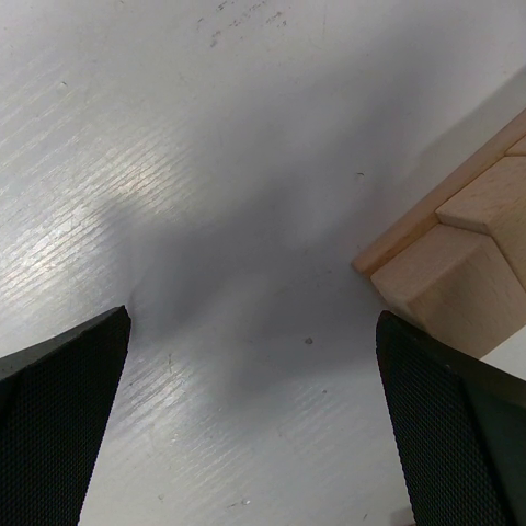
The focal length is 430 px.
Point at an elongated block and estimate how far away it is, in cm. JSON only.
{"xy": [452, 284], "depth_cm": 11.7}
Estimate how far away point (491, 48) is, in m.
0.147
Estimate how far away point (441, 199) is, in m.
0.145
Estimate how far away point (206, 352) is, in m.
0.160
